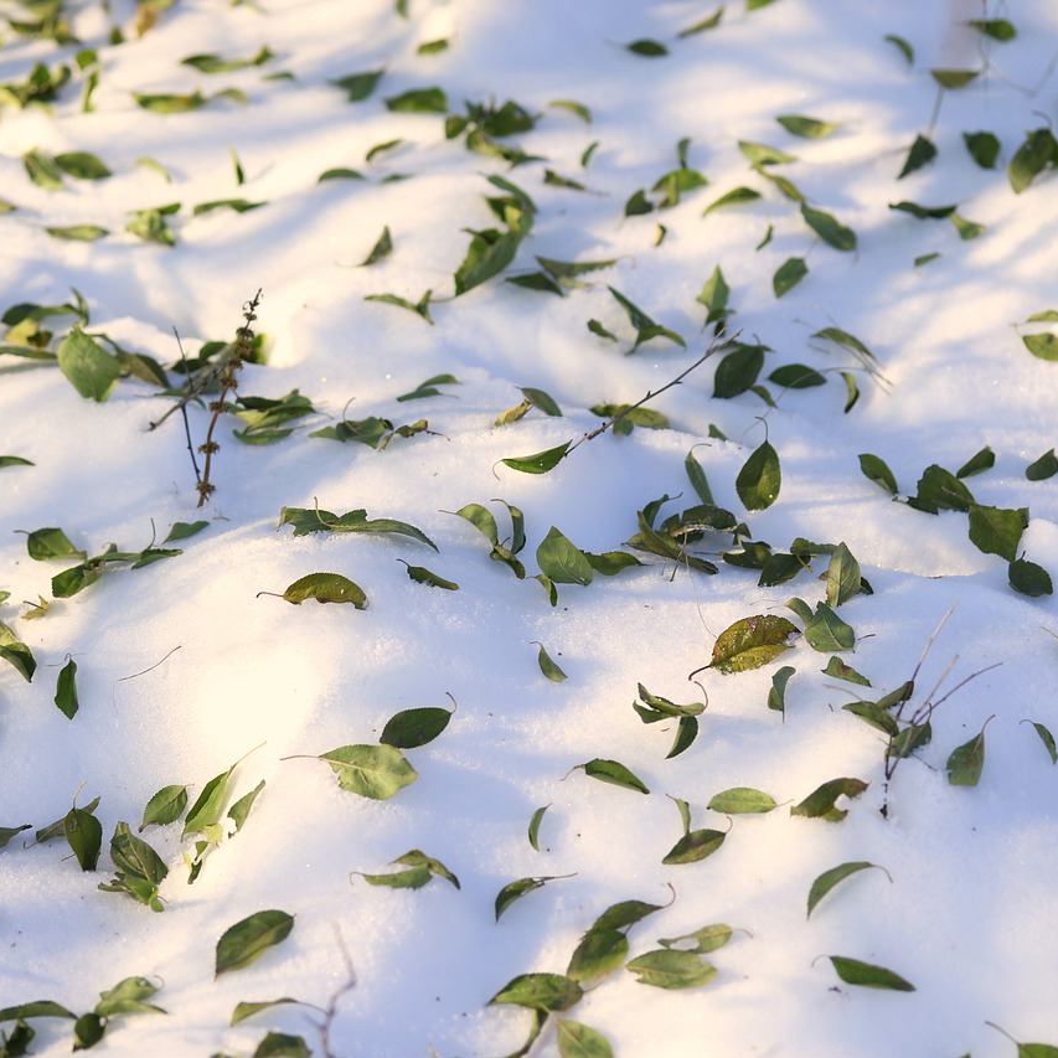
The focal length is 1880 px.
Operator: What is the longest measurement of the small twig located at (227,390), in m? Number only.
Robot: 0.18
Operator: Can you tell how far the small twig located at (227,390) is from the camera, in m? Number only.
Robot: 1.59
